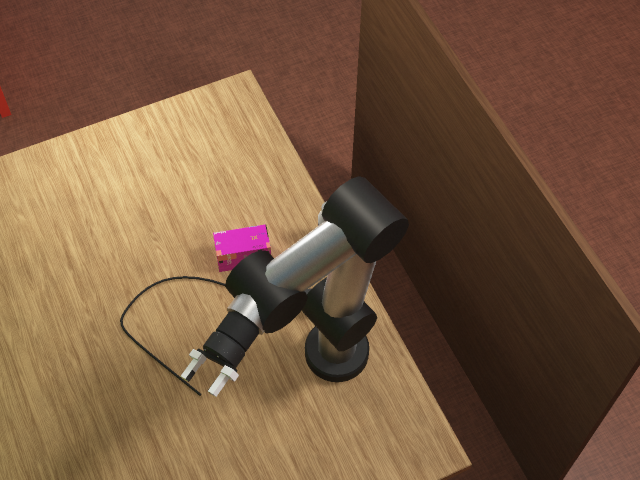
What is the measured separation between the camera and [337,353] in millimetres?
2120

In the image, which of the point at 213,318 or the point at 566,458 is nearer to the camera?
the point at 213,318

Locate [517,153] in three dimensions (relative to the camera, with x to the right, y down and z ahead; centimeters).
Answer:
(41.2, -18.1, 212.0)

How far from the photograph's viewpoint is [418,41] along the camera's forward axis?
2.376m

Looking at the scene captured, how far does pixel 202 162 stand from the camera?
2.478 m

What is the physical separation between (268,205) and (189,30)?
143.9 centimetres

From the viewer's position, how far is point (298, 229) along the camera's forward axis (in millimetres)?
2380

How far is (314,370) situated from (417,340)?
2.926ft

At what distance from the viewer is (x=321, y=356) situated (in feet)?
7.132

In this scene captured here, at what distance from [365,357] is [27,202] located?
896 millimetres

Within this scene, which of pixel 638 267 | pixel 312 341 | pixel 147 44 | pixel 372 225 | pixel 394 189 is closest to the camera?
pixel 372 225

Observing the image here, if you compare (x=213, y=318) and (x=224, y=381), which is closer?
(x=224, y=381)

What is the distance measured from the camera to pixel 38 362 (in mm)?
2200

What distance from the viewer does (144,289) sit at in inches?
90.09

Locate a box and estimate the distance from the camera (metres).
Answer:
(239, 245), 2.270 metres

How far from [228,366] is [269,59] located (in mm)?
1955

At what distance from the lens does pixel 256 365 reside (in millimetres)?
2200

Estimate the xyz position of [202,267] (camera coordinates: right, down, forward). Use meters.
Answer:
(-0.269, 0.063, 2.325)
